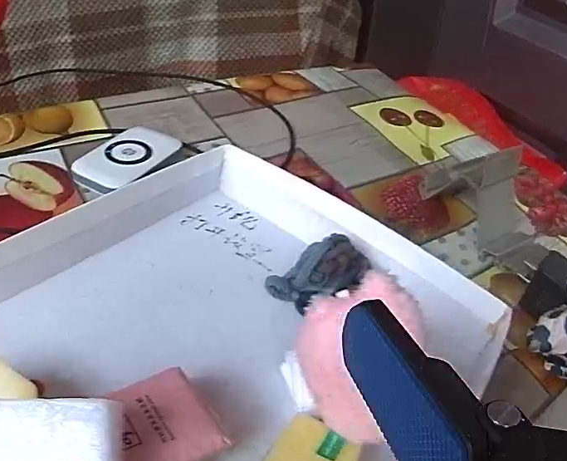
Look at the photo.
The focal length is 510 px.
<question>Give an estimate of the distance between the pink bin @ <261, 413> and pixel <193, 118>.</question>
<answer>I can't spot any pink bin.</answer>
<question>How far does the camera sit from the pink pompom?</question>
<answer>22.6 cm</answer>
<question>Give me the range from the camera to the tray @ <105, 216>.</question>
<answer>31.5 cm</answer>
